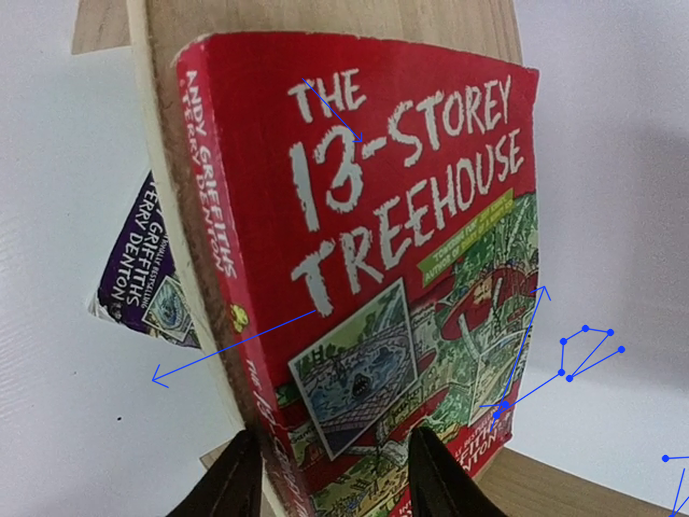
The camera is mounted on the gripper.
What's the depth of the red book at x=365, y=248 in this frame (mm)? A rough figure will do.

Approximately 83 millimeters.

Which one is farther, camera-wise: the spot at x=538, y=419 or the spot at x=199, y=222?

The spot at x=538, y=419.

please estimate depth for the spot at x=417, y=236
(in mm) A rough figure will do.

Approximately 94 millimeters.

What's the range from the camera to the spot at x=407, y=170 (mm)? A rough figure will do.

Approximately 87 millimeters.

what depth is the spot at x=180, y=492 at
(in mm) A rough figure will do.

Approximately 305 millimeters.

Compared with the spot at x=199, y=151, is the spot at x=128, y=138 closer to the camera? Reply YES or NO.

NO.

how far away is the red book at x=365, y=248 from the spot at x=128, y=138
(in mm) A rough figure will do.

Approximately 238 millimeters.

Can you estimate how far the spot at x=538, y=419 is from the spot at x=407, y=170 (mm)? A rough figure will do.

Approximately 497 millimeters.

